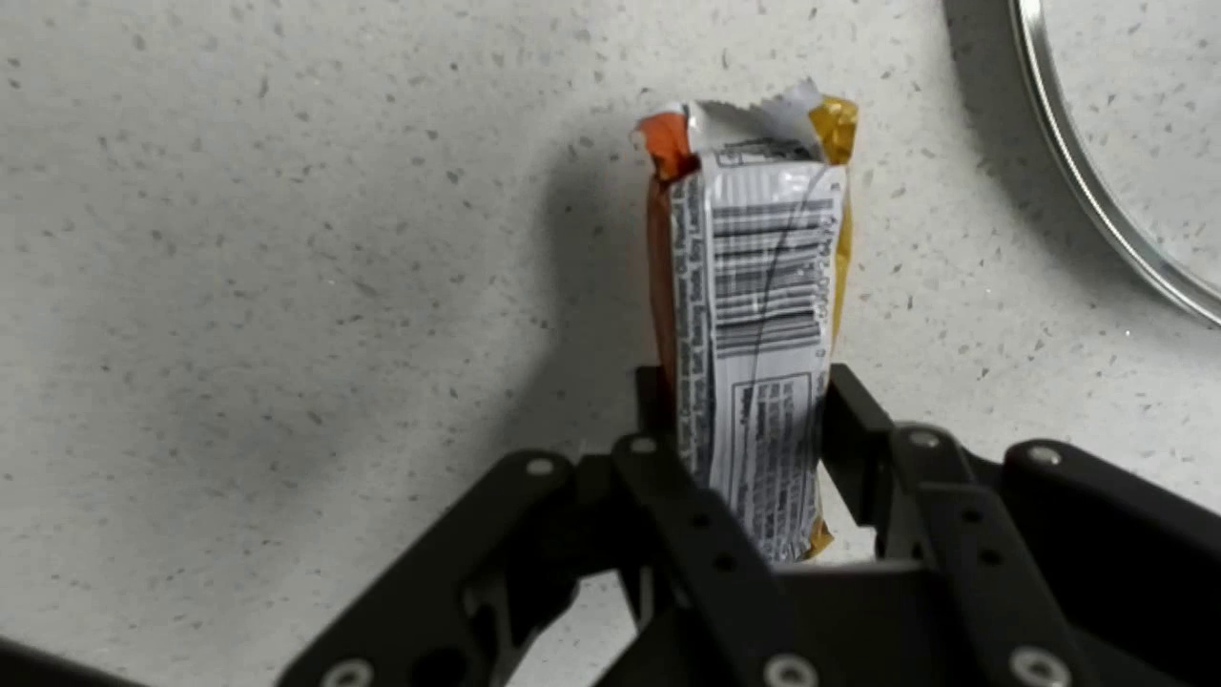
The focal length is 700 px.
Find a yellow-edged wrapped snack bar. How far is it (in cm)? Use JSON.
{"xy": [773, 277], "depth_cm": 13.8}
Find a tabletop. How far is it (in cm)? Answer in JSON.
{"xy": [285, 287], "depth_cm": 19.6}
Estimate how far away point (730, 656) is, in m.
0.073
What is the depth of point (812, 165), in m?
0.134
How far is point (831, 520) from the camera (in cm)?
22.5
